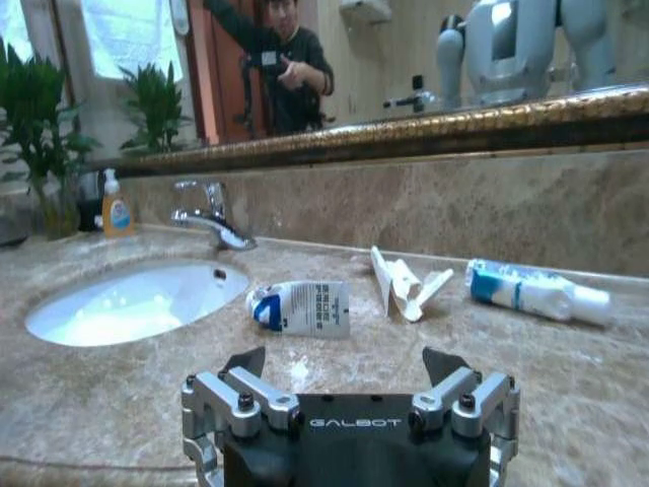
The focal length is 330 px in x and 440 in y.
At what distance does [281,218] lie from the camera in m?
0.758

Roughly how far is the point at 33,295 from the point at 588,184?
0.944 m

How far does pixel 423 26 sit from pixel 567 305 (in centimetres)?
222.4

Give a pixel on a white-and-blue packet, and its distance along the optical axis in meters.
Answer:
(302, 306), 0.387 meters

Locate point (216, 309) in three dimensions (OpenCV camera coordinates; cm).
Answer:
(-16.6, 6.7, 48.9)

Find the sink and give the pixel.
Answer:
(137,300)

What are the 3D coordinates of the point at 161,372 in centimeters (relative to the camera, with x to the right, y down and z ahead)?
(-18.3, 10.2, 36.1)

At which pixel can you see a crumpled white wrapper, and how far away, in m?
(406, 285), 0.408 m

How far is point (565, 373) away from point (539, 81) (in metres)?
1.158

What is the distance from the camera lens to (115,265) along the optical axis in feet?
2.505

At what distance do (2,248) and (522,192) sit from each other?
1472mm

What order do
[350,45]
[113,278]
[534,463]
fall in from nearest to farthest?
1. [534,463]
2. [113,278]
3. [350,45]

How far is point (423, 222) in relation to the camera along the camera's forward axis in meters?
0.569

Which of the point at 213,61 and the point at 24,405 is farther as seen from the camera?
the point at 213,61

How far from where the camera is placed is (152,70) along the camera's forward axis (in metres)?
1.311

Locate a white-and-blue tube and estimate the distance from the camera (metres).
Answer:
[532,290], 0.361 metres

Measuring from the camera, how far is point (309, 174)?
2.231ft

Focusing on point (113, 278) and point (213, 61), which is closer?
point (113, 278)

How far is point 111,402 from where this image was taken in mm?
325

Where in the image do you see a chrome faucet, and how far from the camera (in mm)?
(212, 217), 730 mm

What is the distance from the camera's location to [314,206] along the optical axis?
69.9 cm

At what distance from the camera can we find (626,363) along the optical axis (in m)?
0.287
